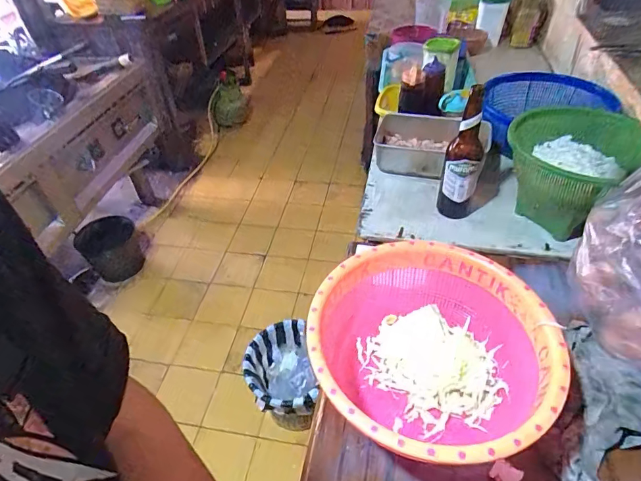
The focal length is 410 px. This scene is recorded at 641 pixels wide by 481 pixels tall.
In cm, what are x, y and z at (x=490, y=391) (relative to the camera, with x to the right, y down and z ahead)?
(24.9, 22.1, 60.6)

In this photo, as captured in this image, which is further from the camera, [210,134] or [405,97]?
[210,134]

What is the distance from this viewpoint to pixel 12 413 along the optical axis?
0.227 meters

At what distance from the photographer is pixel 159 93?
79.20 inches

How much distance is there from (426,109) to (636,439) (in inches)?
32.91

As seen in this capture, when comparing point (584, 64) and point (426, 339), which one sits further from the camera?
point (584, 64)

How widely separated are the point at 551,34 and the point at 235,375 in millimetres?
1718

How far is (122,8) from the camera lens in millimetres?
1918

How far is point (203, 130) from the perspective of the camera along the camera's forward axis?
241.9 centimetres

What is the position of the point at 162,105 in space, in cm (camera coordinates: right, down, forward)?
(-78.0, -66.8, 203.3)

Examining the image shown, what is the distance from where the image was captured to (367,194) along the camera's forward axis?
3.242 ft

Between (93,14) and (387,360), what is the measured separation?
211.9cm

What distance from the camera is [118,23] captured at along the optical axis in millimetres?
1885

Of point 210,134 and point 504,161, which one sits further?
point 210,134

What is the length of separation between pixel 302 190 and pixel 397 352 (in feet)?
5.208

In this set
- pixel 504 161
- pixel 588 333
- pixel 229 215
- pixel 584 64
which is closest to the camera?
pixel 588 333

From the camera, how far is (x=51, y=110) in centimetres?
142.6

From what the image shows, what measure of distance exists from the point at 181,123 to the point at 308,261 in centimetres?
122.6

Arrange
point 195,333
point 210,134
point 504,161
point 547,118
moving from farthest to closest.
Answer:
point 210,134 > point 195,333 > point 504,161 > point 547,118

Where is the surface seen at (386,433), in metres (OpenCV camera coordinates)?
(0.072, 0.210, 0.449)

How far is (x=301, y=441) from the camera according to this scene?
1.273 m

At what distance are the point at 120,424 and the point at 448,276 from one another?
512 mm

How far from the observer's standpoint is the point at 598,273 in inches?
26.13
